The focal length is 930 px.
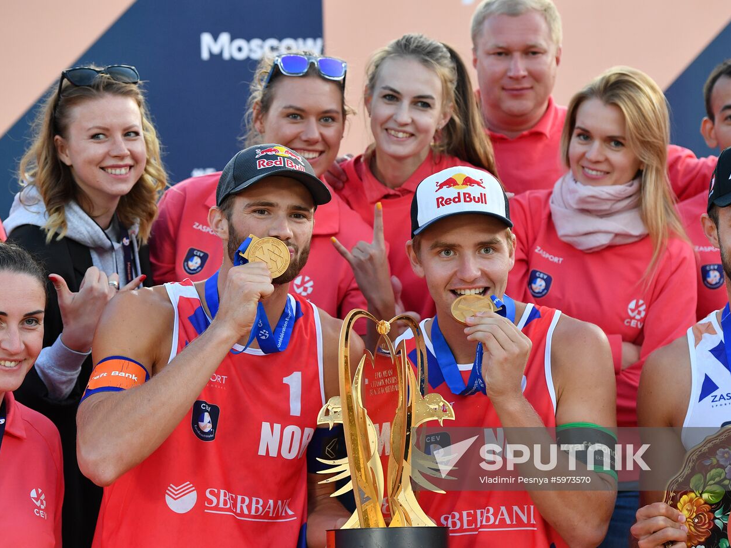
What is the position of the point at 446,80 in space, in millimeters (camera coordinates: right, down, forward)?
(378, -907, 4326)

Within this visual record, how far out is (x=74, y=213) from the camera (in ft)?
12.6

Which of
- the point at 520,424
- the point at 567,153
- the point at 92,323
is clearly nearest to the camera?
the point at 520,424

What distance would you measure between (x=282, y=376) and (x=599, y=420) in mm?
1038

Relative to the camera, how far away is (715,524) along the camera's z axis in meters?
2.61

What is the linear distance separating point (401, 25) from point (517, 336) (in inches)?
127

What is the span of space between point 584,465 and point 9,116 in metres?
3.98

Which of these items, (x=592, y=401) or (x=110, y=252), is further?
(x=110, y=252)

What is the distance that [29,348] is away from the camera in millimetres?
3073

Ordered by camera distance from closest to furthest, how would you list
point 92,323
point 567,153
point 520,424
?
point 520,424
point 92,323
point 567,153

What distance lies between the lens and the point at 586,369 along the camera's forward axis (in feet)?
9.81

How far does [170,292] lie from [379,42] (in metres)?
2.86

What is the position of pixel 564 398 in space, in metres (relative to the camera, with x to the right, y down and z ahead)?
(0.64, 0.40, 2.98)

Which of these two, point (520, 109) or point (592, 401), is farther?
point (520, 109)

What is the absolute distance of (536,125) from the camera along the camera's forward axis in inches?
190

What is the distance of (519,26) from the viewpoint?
4.71 metres

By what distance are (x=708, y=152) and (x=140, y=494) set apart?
4.03 m

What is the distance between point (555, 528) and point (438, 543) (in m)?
0.58

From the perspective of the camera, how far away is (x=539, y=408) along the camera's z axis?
117 inches

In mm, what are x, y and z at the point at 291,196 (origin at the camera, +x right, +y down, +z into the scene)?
(-250, -261, 3124)

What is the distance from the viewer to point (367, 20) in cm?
547

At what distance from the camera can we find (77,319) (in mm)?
3489
